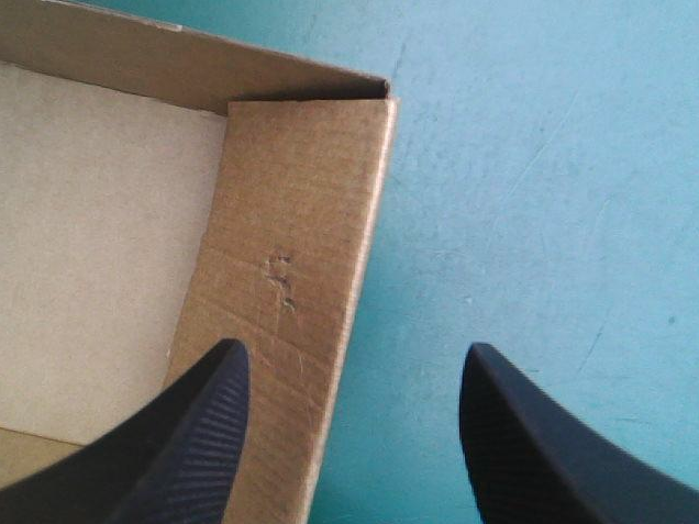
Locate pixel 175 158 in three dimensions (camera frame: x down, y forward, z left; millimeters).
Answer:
(-52, 271, 87)

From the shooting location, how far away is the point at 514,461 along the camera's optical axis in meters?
0.090

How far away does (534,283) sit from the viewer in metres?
0.281

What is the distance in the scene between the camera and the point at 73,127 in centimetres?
27.0

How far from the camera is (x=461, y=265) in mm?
280

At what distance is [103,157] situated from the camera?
271mm

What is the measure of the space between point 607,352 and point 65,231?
0.919 feet

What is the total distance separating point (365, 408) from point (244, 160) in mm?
139

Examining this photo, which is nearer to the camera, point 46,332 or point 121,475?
point 121,475

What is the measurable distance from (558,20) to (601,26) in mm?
22

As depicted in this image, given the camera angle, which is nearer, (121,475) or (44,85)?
(121,475)

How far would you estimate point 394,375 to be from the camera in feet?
0.927

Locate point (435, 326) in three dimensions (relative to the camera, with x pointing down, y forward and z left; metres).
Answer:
(0.033, 0.282, -0.044)

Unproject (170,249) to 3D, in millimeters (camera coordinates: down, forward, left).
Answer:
(-6, 274, 90)

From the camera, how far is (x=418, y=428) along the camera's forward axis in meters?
0.283

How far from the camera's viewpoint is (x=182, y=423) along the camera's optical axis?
8.5 cm

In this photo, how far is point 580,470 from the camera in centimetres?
7.4

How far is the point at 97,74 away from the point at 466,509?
0.907 ft

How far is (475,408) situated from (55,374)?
0.243m
